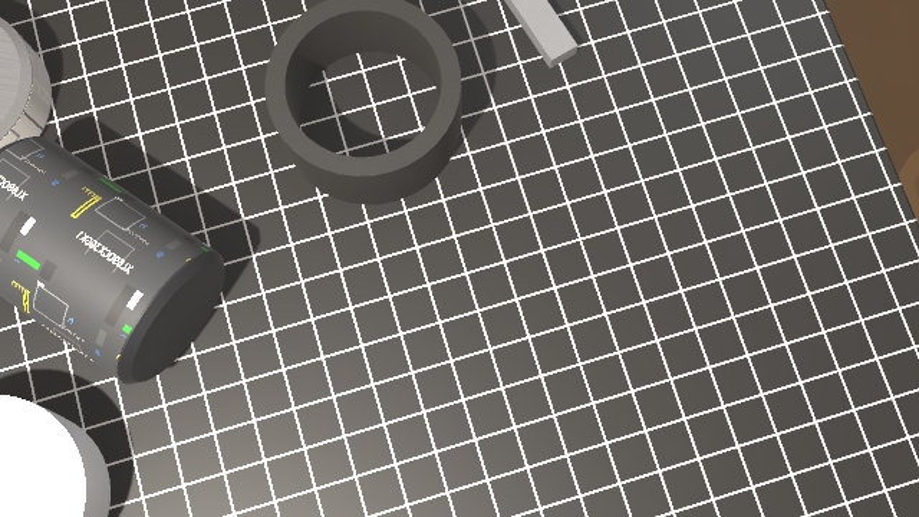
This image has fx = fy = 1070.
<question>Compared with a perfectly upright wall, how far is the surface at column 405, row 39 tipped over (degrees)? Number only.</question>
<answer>0</answer>
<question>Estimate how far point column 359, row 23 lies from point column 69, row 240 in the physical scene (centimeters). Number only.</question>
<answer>17.8</answer>
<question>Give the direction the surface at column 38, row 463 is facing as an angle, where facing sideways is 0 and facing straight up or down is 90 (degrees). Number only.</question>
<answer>90</answer>
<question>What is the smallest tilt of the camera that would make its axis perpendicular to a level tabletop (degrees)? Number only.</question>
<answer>13</answer>
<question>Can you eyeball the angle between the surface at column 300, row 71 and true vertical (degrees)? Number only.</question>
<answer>0</answer>
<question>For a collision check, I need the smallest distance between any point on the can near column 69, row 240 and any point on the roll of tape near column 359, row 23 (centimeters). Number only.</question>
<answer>5.9</answer>
